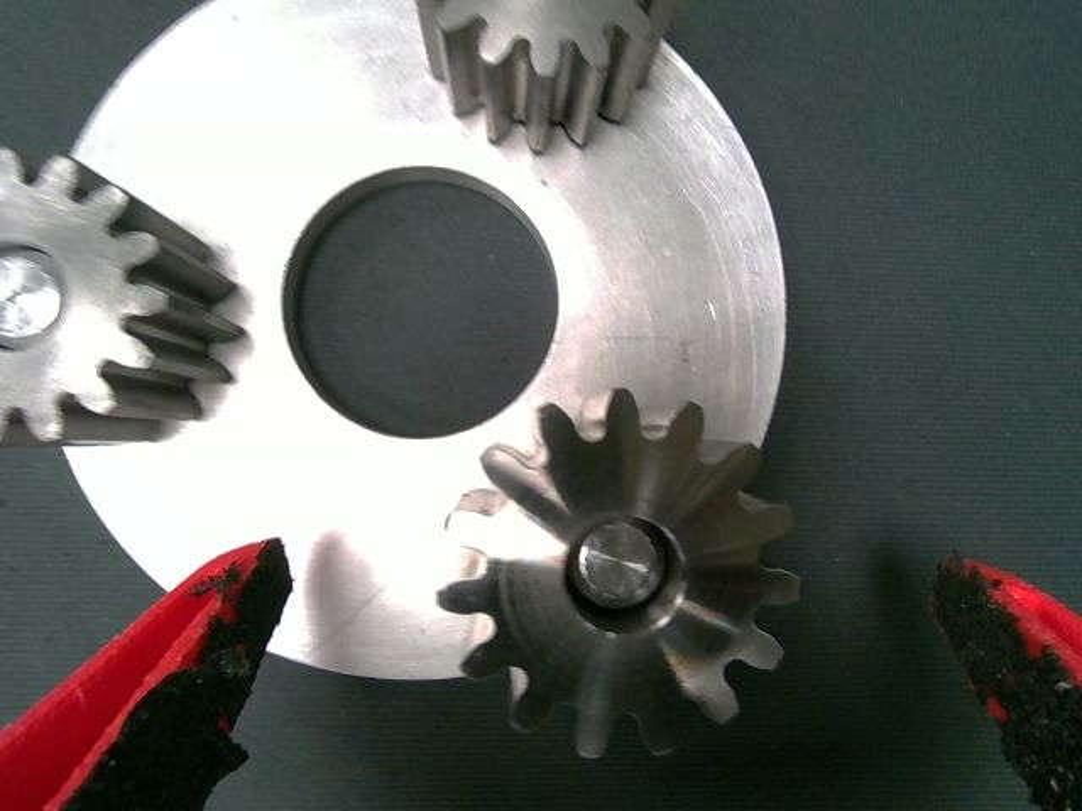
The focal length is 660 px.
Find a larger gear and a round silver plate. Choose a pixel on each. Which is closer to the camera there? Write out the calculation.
Larger gear: at (110, 291), depth: about 9.0 cm
Round silver plate: at (267, 105), depth: about 11.7 cm
Comparison: 9.0 < 11.7
Closer to the camera: larger gear
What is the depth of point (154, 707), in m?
0.065
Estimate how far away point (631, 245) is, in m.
0.120
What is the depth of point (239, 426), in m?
0.115
